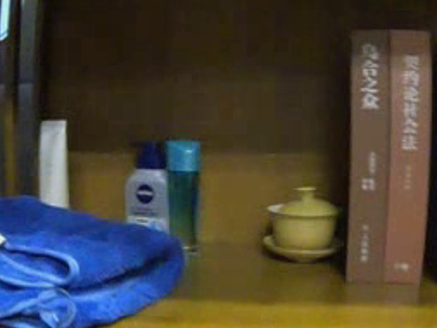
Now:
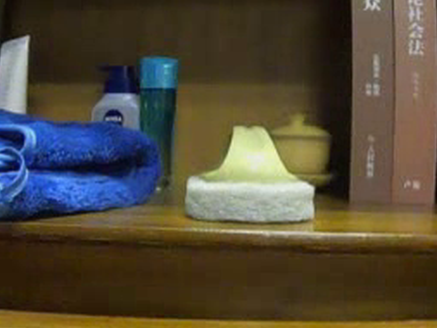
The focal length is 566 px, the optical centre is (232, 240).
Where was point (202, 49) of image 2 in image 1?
[223, 115]
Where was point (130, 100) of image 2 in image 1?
[159, 176]
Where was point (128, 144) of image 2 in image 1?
[154, 247]
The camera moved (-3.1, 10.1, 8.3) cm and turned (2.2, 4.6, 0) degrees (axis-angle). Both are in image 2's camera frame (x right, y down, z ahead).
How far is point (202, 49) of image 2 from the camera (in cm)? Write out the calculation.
In image 1: (223, 115)
Lens distortion: too large to triangulate
Depth by eye ≈ 59.2 cm
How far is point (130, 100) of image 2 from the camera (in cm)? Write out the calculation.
In image 1: (159, 176)
Lens distortion: too large to triangulate
Depth by eye ≈ 54.3 cm
